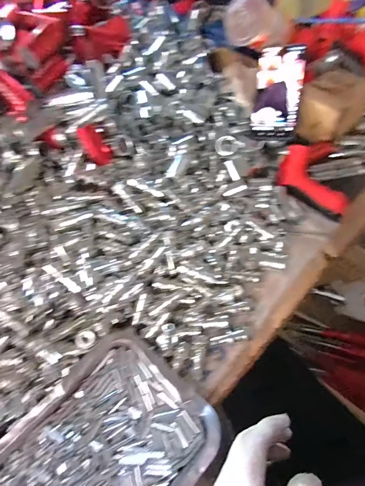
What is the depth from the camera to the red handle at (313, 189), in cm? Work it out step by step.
Opposite edges: (329, 143), (329, 217)
Real size across the line of sight ≈ 11.7 cm
Apparent size = 217 - 143 = 74 px
Focal length ≈ 300 px
Distance = focal length · real size / apparent size = 300 · 11.7 / 74 = 47.4 cm
